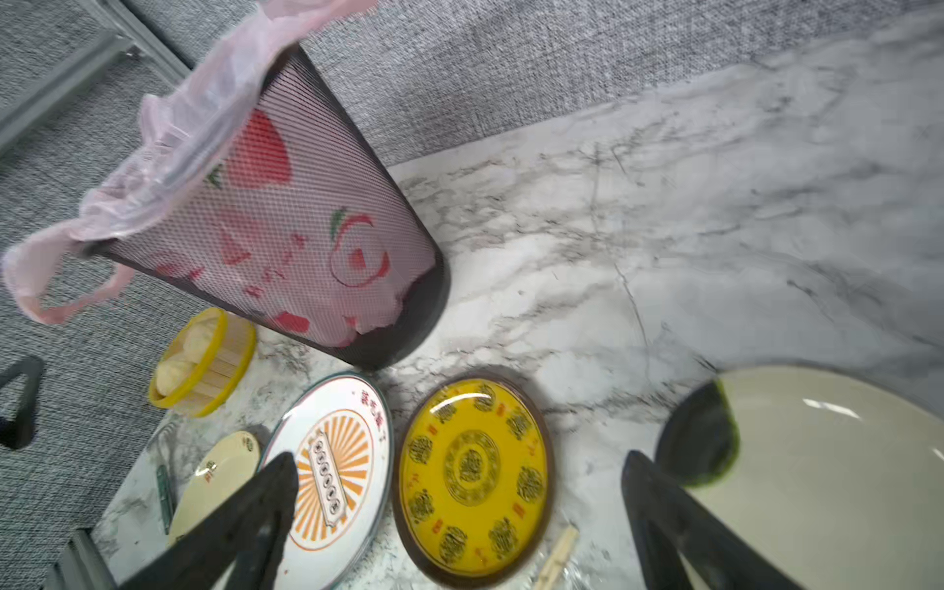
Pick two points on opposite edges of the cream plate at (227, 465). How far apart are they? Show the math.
Real size ≈ 14.0 cm
Opposite edges: (175, 513), (256, 440)
Size in pixels = √((256 − 175)² + (513 − 440)²) = 109 px
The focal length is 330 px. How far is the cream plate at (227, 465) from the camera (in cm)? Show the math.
Distance = focal length × real size / size in pixels = 330 × 14.0 / 109 = 42.4 cm
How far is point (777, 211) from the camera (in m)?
0.276
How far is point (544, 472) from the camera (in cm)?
25.3
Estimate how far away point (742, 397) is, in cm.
22.0
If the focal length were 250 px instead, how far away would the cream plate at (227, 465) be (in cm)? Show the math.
Distance = focal length × real size / size in pixels = 250 × 14.0 / 109 = 32.1 cm
